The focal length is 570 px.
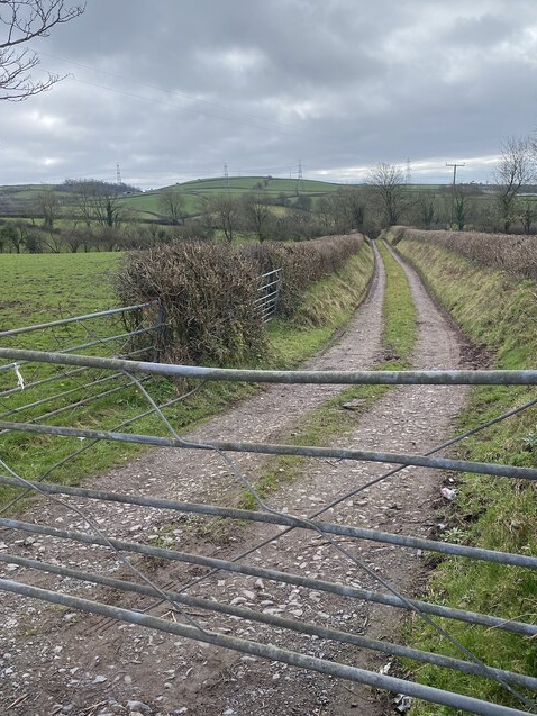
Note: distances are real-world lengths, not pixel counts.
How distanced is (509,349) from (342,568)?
826cm

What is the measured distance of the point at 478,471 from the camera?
2.10 m

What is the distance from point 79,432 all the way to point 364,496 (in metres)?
3.48

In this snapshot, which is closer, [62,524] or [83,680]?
[83,680]

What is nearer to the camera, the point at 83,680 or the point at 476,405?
the point at 83,680

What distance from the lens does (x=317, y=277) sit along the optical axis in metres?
20.3

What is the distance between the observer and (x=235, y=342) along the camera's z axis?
10.8 metres

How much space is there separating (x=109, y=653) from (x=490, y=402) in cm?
660

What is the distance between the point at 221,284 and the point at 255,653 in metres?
8.41

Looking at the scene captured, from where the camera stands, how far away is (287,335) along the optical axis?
1484 centimetres

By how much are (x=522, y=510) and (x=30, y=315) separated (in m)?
14.0

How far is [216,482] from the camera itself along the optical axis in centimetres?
616

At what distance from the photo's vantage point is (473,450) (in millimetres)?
6753

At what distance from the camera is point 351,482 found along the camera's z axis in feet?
20.0

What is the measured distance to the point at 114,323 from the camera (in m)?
11.5

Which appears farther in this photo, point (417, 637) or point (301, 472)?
point (301, 472)

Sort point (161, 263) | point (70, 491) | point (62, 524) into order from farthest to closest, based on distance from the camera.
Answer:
point (161, 263)
point (62, 524)
point (70, 491)

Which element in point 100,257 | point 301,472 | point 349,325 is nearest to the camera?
point 301,472

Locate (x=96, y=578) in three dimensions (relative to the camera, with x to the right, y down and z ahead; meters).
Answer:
(-0.91, 1.17, 3.09)

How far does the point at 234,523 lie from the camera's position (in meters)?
5.20

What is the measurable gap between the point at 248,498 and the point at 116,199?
213 feet

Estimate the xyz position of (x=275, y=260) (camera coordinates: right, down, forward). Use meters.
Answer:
(0.21, -2.78, 16.01)

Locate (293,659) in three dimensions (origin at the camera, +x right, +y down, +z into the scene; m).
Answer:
(0.12, 1.37, 2.63)
